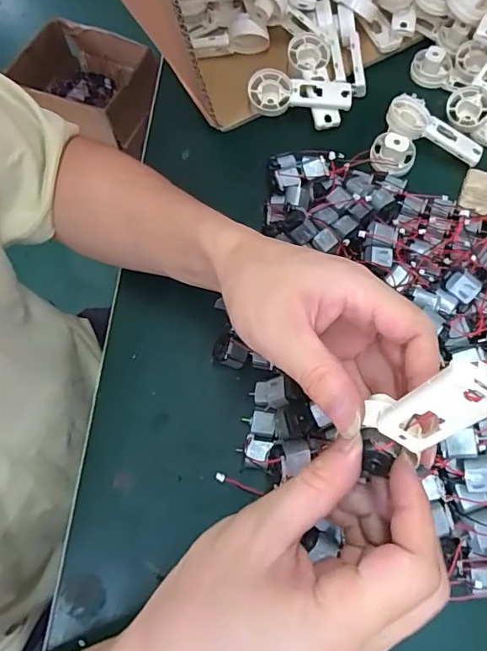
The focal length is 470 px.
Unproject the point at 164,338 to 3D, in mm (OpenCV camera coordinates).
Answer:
(-55, 6, 386)

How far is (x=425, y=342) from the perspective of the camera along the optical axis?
211 millimetres

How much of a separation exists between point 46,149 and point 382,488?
32.2cm

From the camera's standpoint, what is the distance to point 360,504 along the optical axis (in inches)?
8.82

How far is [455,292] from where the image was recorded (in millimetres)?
284

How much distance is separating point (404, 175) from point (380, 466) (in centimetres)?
27.4

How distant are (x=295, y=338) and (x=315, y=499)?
0.228 feet

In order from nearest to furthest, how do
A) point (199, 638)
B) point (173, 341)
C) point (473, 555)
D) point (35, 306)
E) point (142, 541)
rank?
1. point (199, 638)
2. point (473, 555)
3. point (142, 541)
4. point (173, 341)
5. point (35, 306)

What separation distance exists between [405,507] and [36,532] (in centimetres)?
30.7

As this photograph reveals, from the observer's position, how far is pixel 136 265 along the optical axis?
34.7 cm

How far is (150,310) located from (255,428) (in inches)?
5.00

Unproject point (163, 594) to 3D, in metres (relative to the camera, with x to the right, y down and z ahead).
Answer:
(-0.027, 0.103, 0.208)

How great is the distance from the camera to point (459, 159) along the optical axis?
0.383m

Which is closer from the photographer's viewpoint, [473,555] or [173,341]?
[473,555]

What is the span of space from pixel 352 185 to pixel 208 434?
0.219 meters

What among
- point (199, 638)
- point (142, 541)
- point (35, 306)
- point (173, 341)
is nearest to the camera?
point (199, 638)

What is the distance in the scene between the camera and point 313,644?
175 millimetres

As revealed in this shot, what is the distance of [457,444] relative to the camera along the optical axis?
252mm

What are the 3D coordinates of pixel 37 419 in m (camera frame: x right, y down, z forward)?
(-0.138, 0.062, 0.376)

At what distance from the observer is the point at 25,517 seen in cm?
38.7

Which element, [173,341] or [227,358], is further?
[173,341]

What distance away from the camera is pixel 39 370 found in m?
0.370

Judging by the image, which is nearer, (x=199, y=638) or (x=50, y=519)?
(x=199, y=638)
